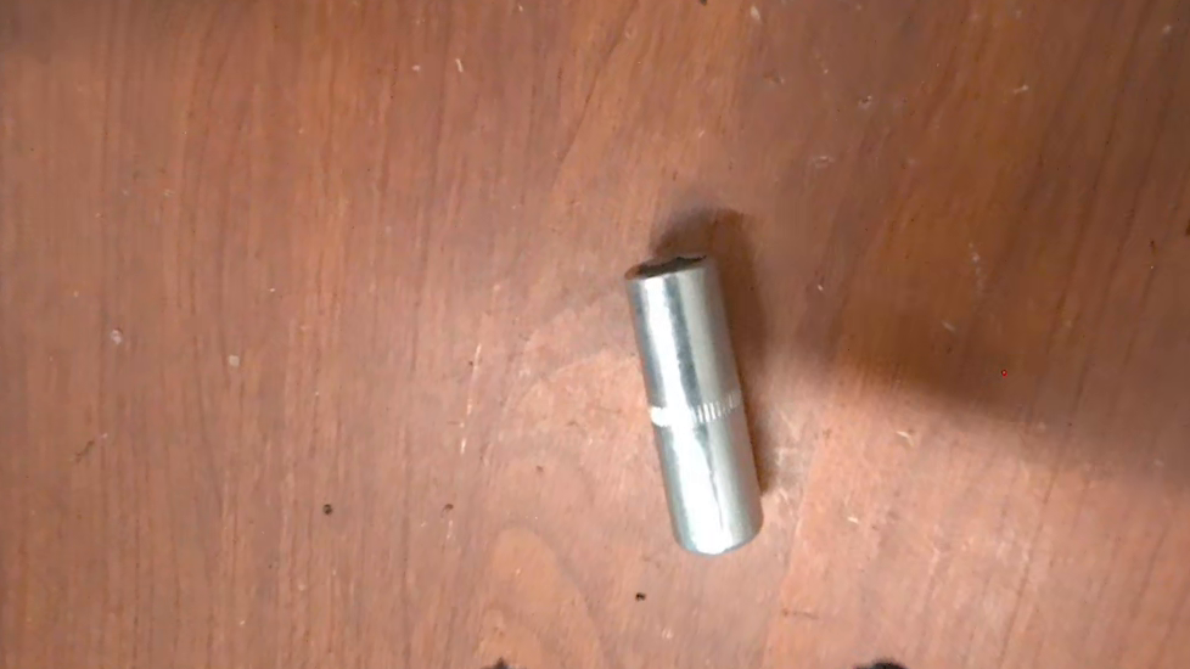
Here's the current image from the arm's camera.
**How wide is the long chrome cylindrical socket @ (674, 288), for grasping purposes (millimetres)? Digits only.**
16

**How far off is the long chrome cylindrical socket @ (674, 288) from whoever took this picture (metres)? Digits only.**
0.136

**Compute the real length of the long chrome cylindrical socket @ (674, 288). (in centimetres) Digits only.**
4.9

